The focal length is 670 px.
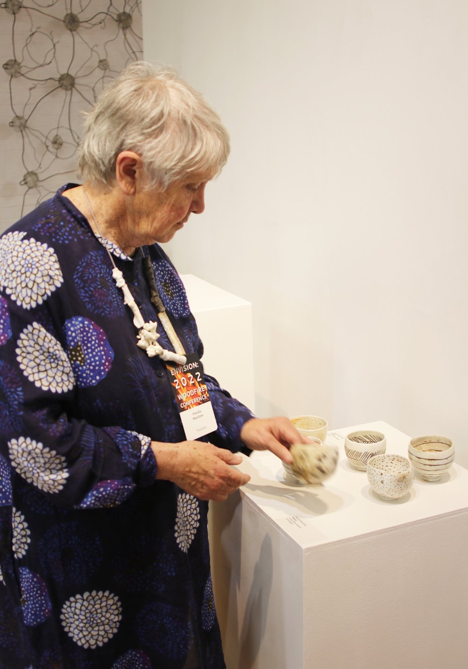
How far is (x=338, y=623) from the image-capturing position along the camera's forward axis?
3.99ft

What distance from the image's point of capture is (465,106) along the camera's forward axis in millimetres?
1465

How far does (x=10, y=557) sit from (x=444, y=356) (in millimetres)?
1078

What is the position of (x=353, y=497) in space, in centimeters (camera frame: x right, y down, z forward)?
(24, 32, 133)

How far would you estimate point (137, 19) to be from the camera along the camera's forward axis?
4.27 metres

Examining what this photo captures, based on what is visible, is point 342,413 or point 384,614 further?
point 342,413

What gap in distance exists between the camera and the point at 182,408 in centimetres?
117

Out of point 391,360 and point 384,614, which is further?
point 391,360

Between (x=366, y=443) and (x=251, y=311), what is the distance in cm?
101

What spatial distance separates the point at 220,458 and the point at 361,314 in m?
0.92

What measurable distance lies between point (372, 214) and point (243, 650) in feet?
3.73

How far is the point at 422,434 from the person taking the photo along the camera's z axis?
5.86 feet

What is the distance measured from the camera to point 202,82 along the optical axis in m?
3.04

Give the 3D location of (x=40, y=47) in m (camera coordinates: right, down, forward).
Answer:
(-1.22, -1.81, 4.22)

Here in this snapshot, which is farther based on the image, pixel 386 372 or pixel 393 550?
pixel 386 372

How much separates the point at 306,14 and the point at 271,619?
1.71 metres

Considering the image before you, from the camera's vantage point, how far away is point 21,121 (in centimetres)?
428

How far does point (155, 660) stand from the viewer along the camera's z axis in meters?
1.24

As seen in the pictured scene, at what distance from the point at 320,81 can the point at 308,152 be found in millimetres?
218

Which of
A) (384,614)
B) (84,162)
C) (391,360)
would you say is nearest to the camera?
(84,162)

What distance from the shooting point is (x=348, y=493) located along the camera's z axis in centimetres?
134

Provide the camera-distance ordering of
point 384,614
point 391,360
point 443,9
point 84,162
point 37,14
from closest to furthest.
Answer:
point 84,162 → point 384,614 → point 443,9 → point 391,360 → point 37,14

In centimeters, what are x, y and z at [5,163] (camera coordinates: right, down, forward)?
(-146, -110, 429)
